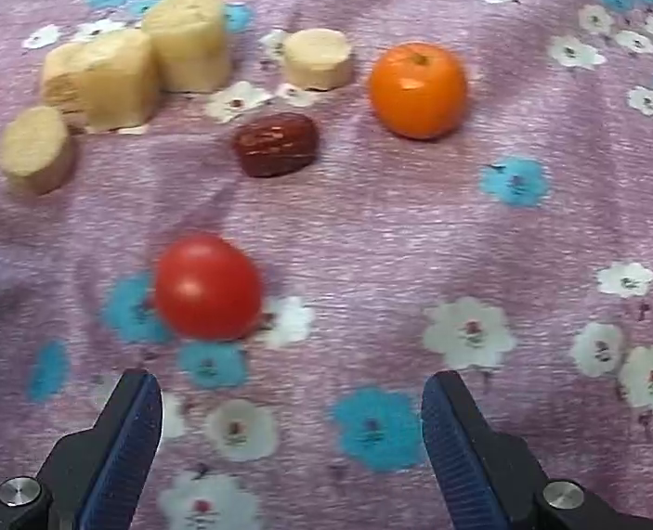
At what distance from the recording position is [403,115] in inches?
7.52

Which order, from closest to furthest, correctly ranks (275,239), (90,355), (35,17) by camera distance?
(90,355)
(275,239)
(35,17)

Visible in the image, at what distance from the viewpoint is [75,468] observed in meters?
0.081

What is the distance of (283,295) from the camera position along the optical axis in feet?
0.568

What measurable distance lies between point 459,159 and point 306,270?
70mm

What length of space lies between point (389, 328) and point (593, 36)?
178 millimetres

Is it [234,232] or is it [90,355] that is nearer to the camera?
[90,355]

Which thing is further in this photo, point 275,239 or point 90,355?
point 275,239

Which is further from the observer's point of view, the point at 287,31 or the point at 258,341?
the point at 287,31

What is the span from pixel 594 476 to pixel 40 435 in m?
0.160

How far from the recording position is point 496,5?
239mm

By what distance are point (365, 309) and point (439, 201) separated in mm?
47

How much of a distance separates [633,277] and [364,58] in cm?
13.5

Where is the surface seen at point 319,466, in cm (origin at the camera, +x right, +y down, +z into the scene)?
(-0.1, 5.4, 14.8)

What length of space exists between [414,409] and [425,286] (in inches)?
1.52

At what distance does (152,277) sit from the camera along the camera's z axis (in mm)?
173

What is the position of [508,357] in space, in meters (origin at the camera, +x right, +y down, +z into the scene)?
(0.054, 0.028, 0.161)

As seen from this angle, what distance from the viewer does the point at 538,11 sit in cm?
23.3

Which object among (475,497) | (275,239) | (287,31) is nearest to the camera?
(475,497)

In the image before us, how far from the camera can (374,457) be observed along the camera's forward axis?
14.9cm

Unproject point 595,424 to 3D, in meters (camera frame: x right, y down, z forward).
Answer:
(0.079, 0.047, 0.148)

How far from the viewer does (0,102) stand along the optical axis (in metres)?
0.218

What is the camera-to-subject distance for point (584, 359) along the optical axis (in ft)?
0.517
